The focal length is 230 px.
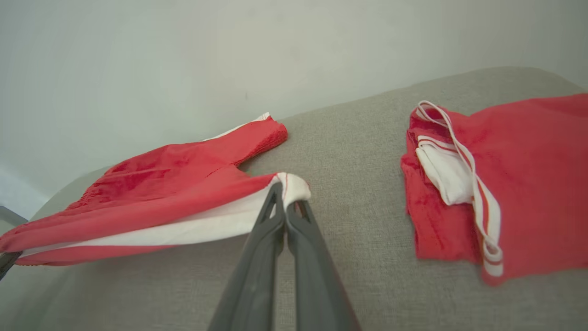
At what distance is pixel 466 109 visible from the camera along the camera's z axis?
274 mm

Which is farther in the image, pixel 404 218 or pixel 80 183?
pixel 80 183

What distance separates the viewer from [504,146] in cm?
17.1

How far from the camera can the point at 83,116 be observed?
24.61 inches

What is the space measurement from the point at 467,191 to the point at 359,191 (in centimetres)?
8.8

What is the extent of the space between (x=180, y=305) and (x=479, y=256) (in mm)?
244

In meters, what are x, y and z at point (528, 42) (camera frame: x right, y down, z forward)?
(0.468, -0.279, 0.421)

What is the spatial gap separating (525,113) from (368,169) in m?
0.141

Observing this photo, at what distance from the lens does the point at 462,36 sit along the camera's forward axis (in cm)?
42.9

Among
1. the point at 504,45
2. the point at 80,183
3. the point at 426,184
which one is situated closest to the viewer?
the point at 426,184

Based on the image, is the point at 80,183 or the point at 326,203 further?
the point at 80,183

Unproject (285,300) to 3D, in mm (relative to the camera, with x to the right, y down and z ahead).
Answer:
(-7, 93, 176)

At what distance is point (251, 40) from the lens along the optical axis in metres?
0.471

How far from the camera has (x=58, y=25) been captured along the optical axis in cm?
47.0

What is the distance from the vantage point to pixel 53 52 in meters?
0.510

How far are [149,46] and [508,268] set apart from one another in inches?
26.84

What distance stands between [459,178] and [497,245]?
57mm

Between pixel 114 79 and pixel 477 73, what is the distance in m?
0.774

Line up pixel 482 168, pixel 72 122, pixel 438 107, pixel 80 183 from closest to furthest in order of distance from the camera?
pixel 482 168, pixel 438 107, pixel 80 183, pixel 72 122

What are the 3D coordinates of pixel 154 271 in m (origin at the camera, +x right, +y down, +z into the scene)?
(-0.150, 0.095, 0.237)

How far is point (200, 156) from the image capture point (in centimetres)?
35.8

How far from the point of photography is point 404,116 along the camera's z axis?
0.957ft

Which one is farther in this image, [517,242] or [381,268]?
[381,268]
